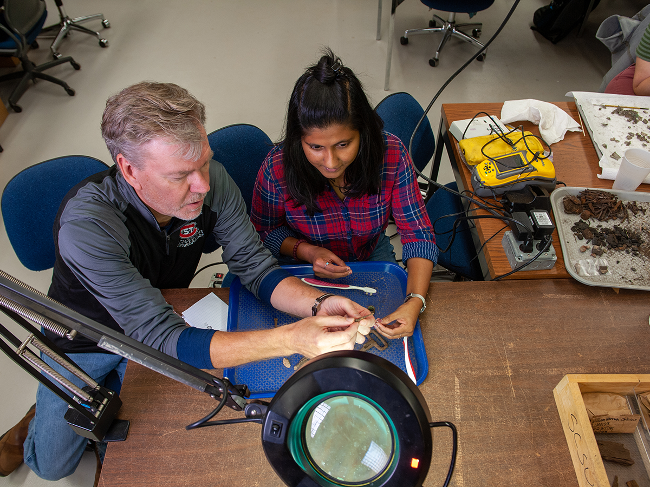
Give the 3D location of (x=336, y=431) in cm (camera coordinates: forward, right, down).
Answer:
(65, 2, 28)

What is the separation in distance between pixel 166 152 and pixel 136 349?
0.57 m

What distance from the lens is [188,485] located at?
0.95 m

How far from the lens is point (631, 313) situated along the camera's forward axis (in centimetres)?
126

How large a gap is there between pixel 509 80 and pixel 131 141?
3395 millimetres

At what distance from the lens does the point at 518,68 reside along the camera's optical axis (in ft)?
12.1

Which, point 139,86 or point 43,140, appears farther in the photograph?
point 43,140

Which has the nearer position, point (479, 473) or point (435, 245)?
point (479, 473)

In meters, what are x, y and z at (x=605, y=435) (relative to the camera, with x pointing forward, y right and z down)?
(1.08, 0.68, 0.47)

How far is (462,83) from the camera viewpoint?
3.54m

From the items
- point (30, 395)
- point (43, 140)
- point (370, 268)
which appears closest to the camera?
point (370, 268)

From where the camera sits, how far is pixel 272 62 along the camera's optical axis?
373 centimetres

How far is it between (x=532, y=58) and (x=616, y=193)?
2723mm

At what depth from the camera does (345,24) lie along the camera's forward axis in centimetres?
407

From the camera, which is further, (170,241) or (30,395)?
(30,395)

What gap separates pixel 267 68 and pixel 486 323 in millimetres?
3133

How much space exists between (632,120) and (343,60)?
2.41m

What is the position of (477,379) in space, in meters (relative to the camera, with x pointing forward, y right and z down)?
(1.11, 0.38, 0.34)

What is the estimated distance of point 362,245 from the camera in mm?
1656

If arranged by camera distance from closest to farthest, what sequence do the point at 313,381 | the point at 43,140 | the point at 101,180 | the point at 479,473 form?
the point at 313,381
the point at 479,473
the point at 101,180
the point at 43,140

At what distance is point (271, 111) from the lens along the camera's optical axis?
332 centimetres

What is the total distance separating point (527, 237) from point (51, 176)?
1549 millimetres

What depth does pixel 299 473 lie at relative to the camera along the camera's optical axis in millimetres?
665
